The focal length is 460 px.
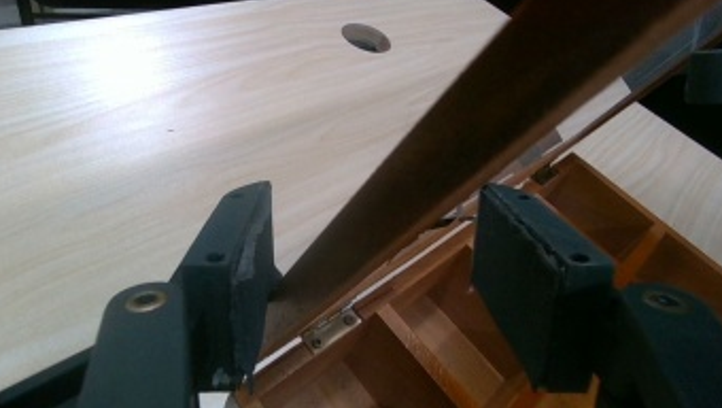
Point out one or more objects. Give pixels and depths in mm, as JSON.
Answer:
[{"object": "lid rail", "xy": [517, 83], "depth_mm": 43}, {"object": "box", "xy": [623, 222], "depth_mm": 289}]

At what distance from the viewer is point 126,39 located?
0.32m

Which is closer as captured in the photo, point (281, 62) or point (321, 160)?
point (321, 160)

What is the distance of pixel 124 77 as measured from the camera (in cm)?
29.8

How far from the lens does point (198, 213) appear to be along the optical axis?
0.811 ft

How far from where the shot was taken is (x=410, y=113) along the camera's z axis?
0.37m

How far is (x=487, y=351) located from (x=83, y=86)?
0.953 ft

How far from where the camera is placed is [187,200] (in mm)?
251

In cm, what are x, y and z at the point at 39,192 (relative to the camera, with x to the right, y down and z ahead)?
(-16.5, -0.6, 22.4)

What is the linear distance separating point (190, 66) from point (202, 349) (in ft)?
0.98

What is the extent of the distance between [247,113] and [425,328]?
18.1cm

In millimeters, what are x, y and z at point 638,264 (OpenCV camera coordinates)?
(146, 32, 253)

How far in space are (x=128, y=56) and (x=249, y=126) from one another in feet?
0.34

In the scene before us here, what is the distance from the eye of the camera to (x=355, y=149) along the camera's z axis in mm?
324

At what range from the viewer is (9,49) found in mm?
281

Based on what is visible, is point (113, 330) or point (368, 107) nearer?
point (113, 330)

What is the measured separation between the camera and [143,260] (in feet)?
0.72

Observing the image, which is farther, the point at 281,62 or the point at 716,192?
the point at 716,192
